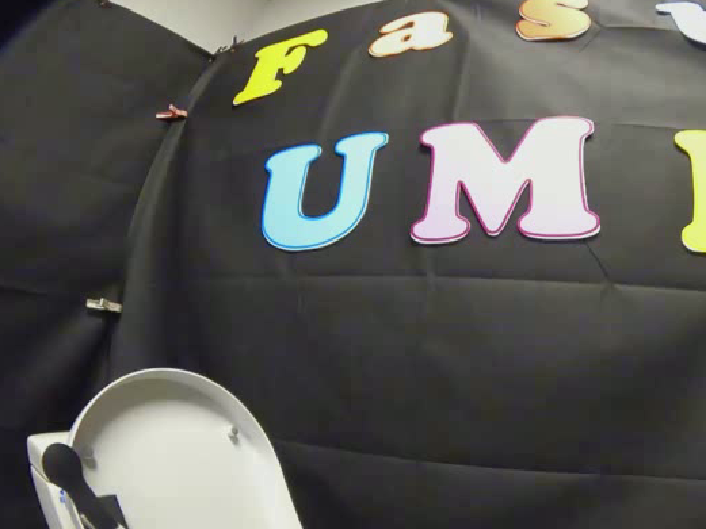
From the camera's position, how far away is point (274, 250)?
103.2 cm

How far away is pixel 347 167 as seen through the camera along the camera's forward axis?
1016mm

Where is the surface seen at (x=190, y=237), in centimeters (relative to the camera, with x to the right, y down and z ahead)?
(-46.8, -10.9, 120.5)

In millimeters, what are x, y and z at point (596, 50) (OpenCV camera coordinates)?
(487, -629, 839)

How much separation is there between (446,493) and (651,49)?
46.97 inches

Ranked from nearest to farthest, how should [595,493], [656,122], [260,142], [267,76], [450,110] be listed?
1. [595,493]
2. [656,122]
3. [450,110]
4. [260,142]
5. [267,76]

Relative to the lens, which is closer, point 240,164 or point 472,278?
point 472,278

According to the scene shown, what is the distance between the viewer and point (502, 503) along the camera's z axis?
603 millimetres

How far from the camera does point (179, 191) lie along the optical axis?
1.313m

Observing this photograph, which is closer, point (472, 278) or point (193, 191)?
point (472, 278)

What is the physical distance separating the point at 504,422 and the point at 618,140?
25.85 inches

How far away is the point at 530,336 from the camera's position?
0.682 meters

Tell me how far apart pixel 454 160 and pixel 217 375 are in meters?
0.763

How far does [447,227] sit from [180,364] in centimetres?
79.1

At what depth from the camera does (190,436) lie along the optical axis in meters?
0.505

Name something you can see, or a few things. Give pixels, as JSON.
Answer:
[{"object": "toilet lid", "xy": [195, 494]}]

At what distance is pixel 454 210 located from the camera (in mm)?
846

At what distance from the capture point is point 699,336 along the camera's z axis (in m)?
0.534
